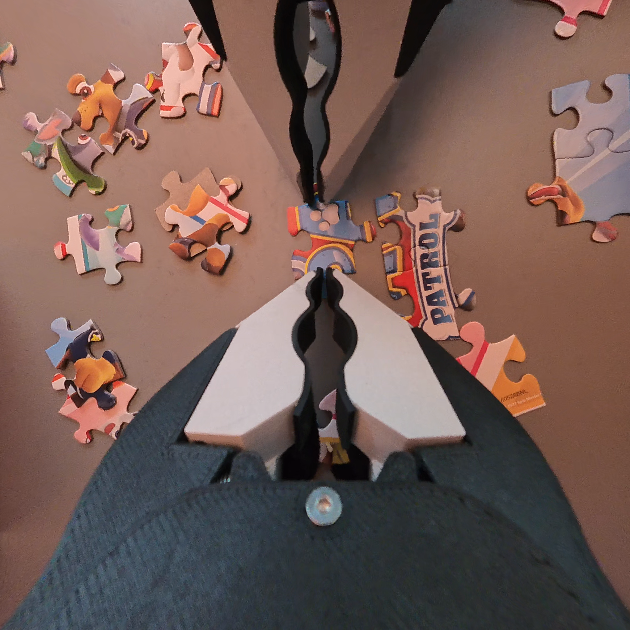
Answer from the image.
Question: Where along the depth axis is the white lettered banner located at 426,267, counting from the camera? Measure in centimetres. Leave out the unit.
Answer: 14.7

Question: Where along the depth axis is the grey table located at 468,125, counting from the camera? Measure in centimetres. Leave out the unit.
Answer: 13.9

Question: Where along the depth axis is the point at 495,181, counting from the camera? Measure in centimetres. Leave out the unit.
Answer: 13.9

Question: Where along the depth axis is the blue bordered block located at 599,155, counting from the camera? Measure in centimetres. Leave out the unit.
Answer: 13.2

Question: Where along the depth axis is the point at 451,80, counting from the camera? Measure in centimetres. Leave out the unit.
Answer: 13.8

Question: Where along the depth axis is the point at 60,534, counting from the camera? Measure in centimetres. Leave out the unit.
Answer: 18.5

